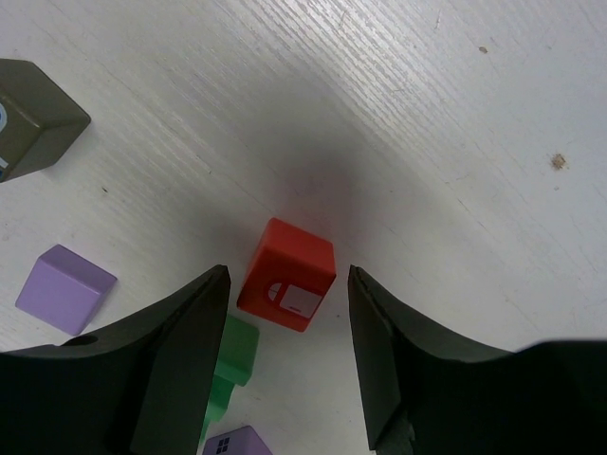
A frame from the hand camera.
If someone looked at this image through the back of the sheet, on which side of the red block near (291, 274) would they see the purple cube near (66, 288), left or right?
right
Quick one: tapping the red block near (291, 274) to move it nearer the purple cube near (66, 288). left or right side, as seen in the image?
right
